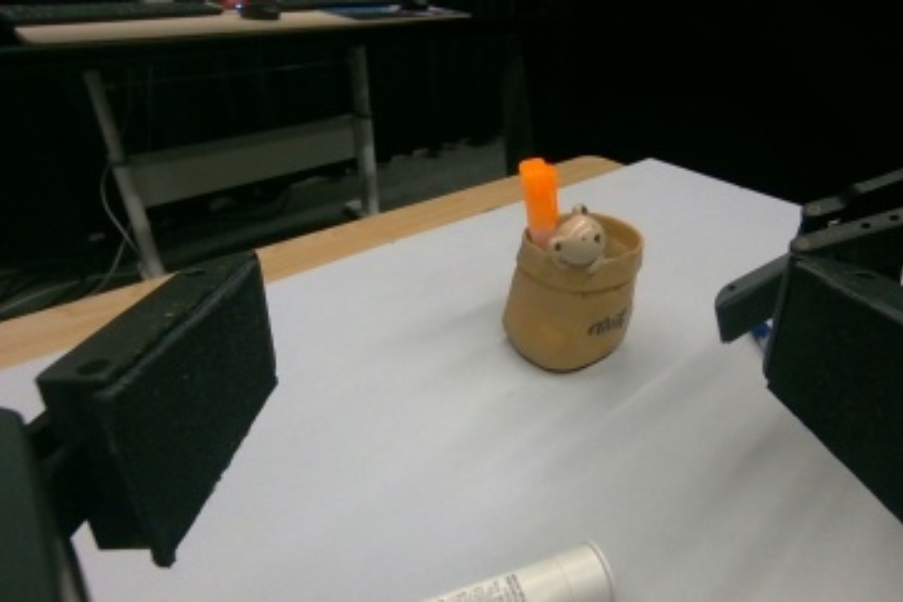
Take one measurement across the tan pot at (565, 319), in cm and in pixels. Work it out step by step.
Real size: about 7.7 cm
Opposite edges: (512, 276), (631, 306)
Apparent size = sqrt((631 - 512)^2 + (306 - 276)^2) = 123 px
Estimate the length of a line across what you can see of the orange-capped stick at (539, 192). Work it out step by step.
Real size: about 5.1 cm
Opposite edges: (537, 158), (543, 246)
Apparent size = sqrt((543 - 537)^2 + (246 - 158)^2) = 88 px
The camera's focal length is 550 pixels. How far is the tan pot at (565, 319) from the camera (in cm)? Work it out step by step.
Depth = focal length * real size / apparent size = 550 * 7.7 / 123 = 34.4 cm
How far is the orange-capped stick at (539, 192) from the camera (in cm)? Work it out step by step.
Depth = focal length * real size / apparent size = 550 * 5.1 / 88 = 31.9 cm
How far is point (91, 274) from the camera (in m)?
1.66
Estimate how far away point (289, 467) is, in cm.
28.1
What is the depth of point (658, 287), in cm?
44.1
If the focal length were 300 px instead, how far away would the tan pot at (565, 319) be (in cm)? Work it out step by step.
Depth = focal length * real size / apparent size = 300 * 7.7 / 123 = 18.8 cm
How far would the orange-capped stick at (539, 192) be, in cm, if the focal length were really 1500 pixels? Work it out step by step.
Depth = focal length * real size / apparent size = 1500 * 5.1 / 88 = 86.9 cm
